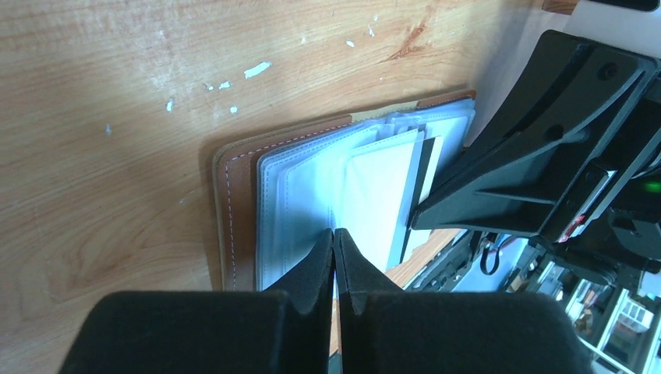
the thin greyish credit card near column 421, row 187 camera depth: 17.6 centimetres.
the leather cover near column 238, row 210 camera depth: 11.3 centimetres.
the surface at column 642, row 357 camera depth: 370.0 centimetres.
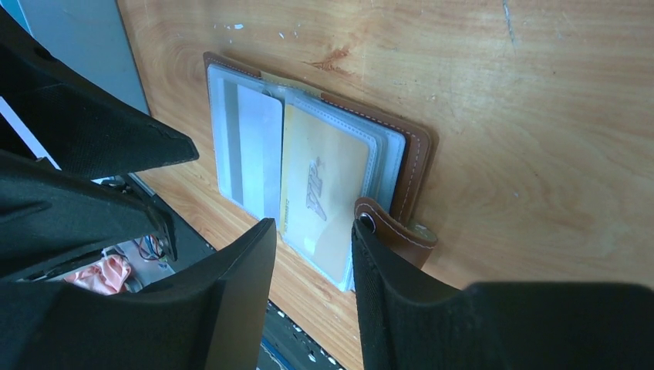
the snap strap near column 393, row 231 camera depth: 13.2 centimetres.
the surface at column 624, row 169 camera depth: 9.0 centimetres.
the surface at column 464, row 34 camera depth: 10.7 centimetres.
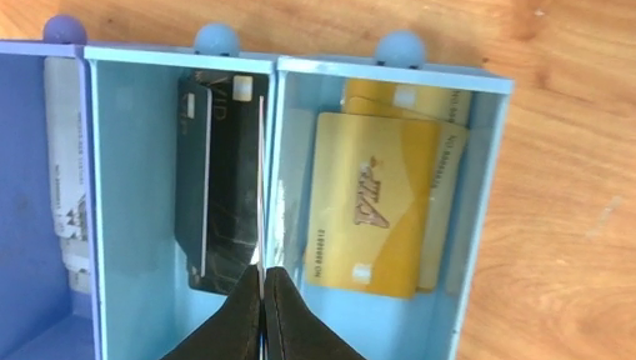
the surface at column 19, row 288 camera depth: 27.3 centimetres.
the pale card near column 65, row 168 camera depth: 28.7 centimetres.
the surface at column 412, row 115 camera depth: 24.5 centimetres.
